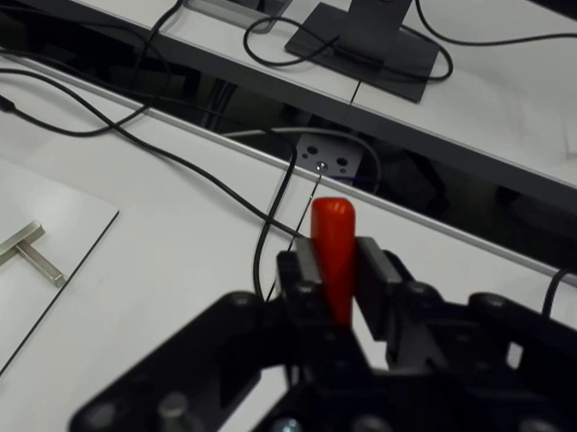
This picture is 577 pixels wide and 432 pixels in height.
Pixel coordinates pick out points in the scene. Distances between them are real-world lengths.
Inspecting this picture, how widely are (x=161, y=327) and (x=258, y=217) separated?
0.170 meters

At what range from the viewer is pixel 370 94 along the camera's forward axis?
68.8 centimetres

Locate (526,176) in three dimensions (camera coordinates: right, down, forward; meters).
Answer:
(0.329, -0.055, 0.644)

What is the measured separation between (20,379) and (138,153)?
286mm

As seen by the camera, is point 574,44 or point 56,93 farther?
point 574,44

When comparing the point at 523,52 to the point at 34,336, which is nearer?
the point at 34,336

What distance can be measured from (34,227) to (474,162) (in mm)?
579

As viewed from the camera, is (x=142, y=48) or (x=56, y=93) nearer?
(x=56, y=93)

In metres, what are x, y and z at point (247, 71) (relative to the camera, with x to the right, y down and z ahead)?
(-0.064, -0.225, 0.680)

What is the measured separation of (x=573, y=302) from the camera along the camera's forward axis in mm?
531

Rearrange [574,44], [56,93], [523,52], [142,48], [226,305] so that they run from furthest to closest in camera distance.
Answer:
[574,44]
[523,52]
[142,48]
[56,93]
[226,305]

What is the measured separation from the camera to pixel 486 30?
2.883ft

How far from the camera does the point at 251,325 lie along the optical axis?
11.1 cm

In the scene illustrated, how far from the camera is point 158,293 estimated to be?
437 millimetres

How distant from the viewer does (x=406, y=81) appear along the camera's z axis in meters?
0.718

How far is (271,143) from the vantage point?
673 mm

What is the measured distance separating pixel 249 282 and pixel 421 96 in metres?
0.425

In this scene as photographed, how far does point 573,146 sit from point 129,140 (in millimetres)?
641

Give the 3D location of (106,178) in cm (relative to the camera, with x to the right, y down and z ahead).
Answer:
(-21.6, -4.5, 50.9)

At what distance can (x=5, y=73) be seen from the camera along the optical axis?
0.580 m

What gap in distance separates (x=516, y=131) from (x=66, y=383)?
2.233 feet

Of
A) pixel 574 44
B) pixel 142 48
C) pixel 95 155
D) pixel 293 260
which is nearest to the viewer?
pixel 293 260

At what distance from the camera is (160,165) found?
1.761 feet
